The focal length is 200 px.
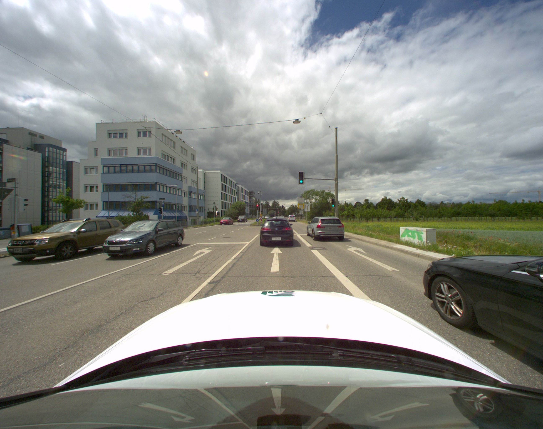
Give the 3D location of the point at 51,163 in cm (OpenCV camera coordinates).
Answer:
(-5385, -1186, 4877)

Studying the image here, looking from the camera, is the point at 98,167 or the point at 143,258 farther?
the point at 98,167

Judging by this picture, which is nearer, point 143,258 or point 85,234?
point 143,258

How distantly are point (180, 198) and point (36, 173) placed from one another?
31.5 m

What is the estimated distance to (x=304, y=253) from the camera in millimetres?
8145

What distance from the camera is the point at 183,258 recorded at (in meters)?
7.41

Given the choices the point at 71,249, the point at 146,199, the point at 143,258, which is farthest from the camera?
the point at 146,199

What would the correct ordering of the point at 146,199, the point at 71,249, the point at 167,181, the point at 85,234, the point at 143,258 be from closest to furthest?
the point at 143,258 → the point at 71,249 → the point at 85,234 → the point at 146,199 → the point at 167,181

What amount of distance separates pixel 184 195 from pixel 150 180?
1525 cm

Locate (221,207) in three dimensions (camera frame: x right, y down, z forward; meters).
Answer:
(-20.86, -2.25, 79.26)

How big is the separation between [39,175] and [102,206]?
21.3 metres

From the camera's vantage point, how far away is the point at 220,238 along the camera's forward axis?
45.9 feet

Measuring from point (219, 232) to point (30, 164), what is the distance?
5568cm

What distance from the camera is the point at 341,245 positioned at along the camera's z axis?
10.1m

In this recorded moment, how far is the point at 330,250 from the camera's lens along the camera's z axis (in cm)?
871

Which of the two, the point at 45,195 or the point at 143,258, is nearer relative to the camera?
the point at 143,258

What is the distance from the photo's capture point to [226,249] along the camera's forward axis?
30.5 feet

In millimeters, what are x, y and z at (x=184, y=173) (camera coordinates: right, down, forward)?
(-23701, -10049, 52731)

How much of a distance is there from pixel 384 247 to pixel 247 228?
62.5 feet

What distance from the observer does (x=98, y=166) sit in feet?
136

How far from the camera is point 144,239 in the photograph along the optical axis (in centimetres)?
839

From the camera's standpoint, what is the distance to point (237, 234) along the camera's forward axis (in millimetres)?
16819

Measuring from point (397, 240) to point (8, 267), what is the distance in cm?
1582
